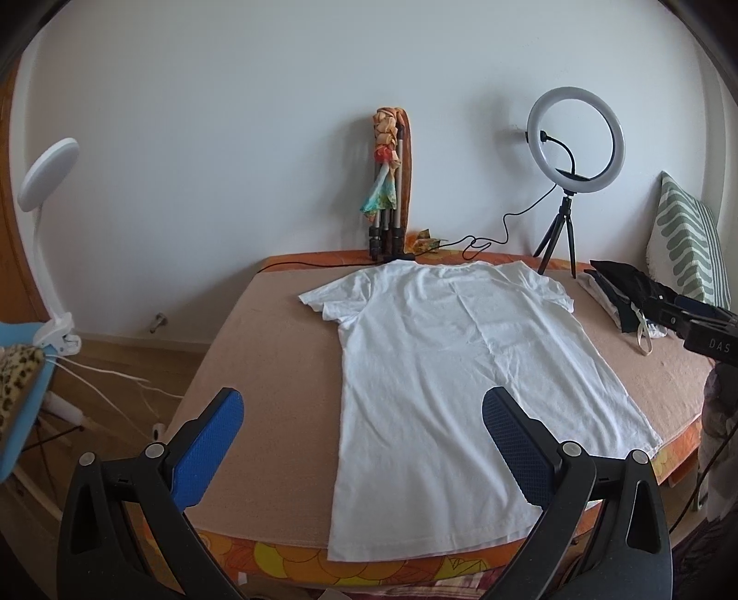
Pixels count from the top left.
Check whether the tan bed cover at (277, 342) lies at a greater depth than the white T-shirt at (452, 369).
Yes.
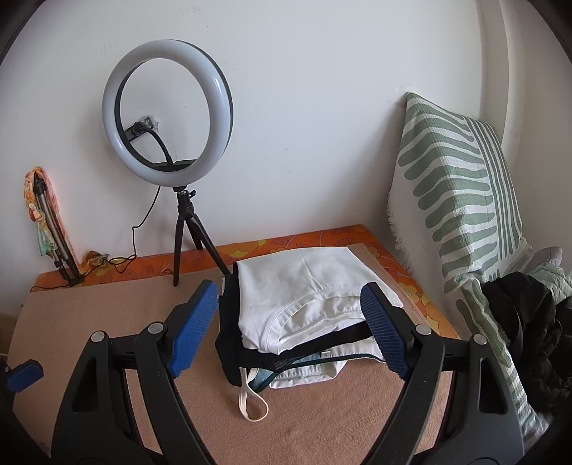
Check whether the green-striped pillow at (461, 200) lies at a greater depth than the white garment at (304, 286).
Yes.
